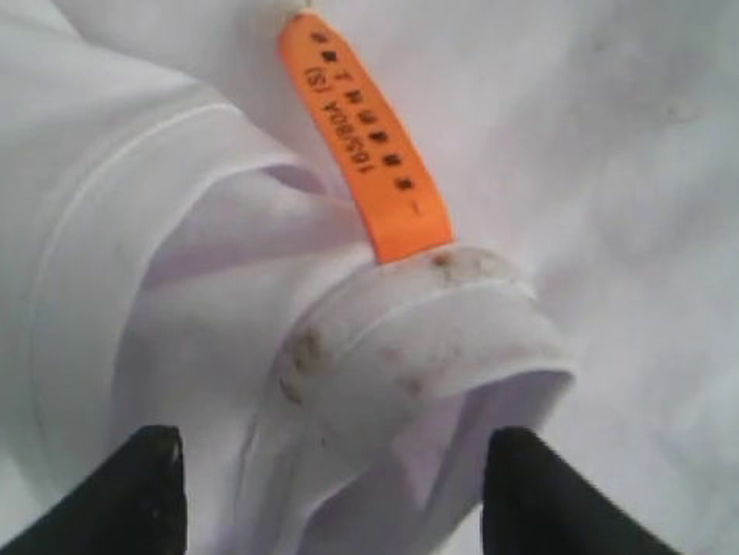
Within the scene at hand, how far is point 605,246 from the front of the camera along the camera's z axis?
5.86 inches

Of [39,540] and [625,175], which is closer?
[39,540]

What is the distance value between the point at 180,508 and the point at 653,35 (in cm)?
11.4

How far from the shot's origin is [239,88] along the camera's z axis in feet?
0.56

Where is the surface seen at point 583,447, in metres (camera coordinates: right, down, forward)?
(0.042, 0.034, 0.155)

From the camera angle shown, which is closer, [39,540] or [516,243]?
[39,540]

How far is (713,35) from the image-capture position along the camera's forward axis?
13.8 cm

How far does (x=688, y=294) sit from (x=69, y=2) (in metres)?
0.15

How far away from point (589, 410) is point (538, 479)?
0.06 m

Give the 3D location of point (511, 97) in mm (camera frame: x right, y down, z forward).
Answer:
(27, -35, 151)

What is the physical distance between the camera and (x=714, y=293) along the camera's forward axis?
144 millimetres

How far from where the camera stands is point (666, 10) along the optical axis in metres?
0.14

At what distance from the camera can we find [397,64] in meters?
0.16

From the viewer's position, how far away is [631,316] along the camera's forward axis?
14.9 centimetres

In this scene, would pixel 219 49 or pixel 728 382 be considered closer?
pixel 728 382

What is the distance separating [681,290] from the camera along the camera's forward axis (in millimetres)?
145

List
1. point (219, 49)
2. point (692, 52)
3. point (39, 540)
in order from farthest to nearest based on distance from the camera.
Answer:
point (219, 49) > point (692, 52) > point (39, 540)

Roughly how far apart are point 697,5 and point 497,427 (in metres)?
0.08

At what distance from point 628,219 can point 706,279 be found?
0.02 m

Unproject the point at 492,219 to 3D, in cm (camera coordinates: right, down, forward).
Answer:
(2.5, -1.2, 15.5)

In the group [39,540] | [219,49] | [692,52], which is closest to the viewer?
[39,540]

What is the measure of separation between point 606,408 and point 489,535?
4.7 centimetres

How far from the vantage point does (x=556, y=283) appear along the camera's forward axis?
153 mm
